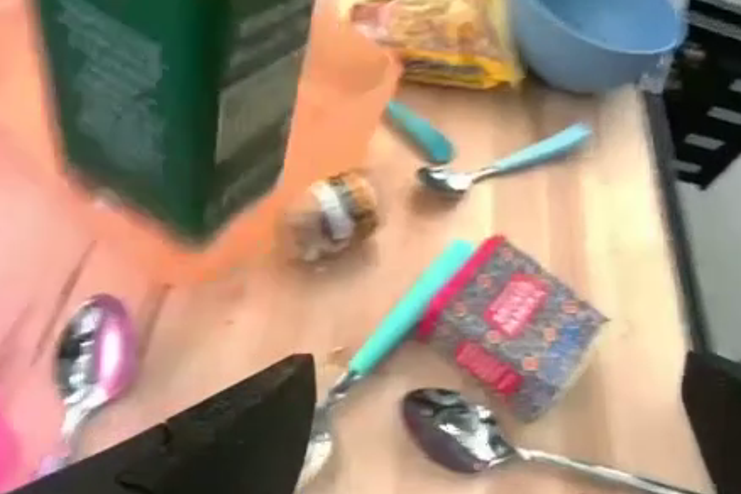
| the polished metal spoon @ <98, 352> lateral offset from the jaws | 17.0 cm left |
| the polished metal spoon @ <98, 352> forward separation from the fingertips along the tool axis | 12.3 cm |
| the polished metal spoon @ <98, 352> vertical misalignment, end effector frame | 6.0 cm down |
